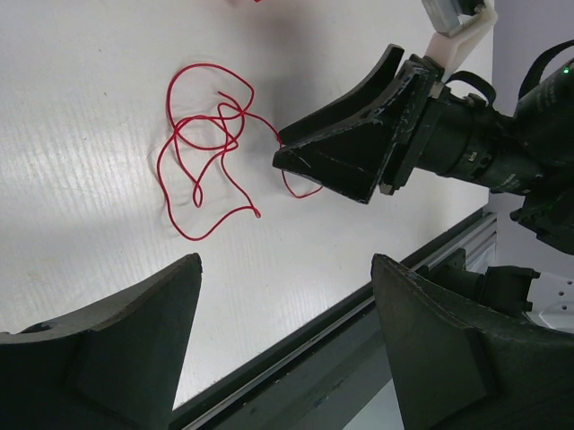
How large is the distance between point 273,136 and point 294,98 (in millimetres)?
43

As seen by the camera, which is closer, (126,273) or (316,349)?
(126,273)

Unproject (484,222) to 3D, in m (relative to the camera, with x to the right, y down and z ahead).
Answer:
(0.420, -0.005, 0.732)

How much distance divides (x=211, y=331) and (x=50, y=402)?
237 mm

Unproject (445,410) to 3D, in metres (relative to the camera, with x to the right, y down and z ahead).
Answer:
(0.037, 0.043, 0.081)

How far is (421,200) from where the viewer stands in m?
0.52

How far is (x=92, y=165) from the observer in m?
0.21

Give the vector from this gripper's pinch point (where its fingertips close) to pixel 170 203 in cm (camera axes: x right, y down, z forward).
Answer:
(-8.0, -3.2, 10.1)

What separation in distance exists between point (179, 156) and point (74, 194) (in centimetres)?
7.2

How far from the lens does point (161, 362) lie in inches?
4.14

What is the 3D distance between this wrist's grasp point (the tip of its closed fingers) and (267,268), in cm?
17.6

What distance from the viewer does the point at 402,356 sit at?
112 mm

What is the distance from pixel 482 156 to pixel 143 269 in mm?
254

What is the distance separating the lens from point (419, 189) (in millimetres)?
510

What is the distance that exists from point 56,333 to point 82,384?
1.1 cm

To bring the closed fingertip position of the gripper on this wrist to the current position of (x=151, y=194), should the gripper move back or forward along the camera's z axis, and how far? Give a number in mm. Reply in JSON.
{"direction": "forward", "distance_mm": 91}

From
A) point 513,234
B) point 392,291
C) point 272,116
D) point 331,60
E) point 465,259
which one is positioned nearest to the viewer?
point 392,291

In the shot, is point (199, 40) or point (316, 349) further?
point (316, 349)

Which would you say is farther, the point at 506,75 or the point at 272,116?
the point at 506,75

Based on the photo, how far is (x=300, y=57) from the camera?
12.33 inches

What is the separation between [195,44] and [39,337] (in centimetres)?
23.6

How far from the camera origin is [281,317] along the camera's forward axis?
344mm

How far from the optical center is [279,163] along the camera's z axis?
0.27 meters

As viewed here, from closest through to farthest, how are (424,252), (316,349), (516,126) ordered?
(516,126)
(316,349)
(424,252)

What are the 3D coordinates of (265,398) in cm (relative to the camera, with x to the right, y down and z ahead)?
(-1.9, 16.8, 33.9)

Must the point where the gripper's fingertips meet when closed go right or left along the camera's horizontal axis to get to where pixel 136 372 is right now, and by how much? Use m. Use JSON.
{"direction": "left", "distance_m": 0.036}

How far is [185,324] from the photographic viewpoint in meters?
0.13
